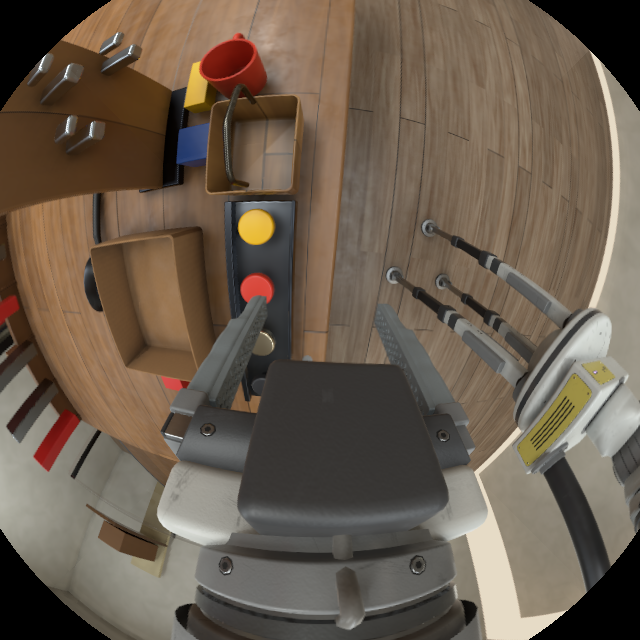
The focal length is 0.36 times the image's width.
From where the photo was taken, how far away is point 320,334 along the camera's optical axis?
18.05 inches

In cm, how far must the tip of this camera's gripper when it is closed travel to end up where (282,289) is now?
23.1

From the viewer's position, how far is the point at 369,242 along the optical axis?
1.12 m

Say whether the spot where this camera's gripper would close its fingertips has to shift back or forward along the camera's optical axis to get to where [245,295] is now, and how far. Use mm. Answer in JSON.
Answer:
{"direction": "forward", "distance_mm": 183}

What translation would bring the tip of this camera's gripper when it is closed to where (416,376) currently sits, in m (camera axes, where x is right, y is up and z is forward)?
(0.042, -0.033, -0.073)

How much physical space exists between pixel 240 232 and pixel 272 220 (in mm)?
50

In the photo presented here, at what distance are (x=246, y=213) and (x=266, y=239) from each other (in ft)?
0.16

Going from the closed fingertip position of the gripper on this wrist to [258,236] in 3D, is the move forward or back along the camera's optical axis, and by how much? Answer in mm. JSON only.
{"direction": "forward", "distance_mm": 140}

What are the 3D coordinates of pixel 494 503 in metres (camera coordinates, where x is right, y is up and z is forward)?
(2.998, -3.153, 2.215)

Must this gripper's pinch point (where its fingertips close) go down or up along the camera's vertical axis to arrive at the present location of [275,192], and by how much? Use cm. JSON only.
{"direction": "up", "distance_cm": 16.3}

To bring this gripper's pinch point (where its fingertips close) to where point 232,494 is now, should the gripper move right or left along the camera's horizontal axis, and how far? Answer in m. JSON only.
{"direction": "left", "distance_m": 0.021}

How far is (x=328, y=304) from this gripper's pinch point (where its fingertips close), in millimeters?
261

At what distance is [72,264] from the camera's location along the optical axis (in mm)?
357

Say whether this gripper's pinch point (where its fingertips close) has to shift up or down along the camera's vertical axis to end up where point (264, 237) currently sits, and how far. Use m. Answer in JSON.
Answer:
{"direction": "up", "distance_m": 0.111}

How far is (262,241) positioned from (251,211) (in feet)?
0.15

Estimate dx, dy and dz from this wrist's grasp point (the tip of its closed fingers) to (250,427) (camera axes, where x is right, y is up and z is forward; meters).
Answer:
(-0.020, -0.037, -0.112)

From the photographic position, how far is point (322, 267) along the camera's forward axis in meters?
0.39

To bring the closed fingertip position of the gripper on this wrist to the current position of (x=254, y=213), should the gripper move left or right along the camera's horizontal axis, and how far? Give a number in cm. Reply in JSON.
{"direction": "left", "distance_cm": 9.4}

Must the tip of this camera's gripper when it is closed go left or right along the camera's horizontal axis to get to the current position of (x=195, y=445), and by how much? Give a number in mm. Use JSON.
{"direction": "left", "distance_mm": 34}

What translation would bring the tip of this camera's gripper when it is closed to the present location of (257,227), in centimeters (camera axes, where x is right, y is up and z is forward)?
(-9.0, 12.4, 13.3)
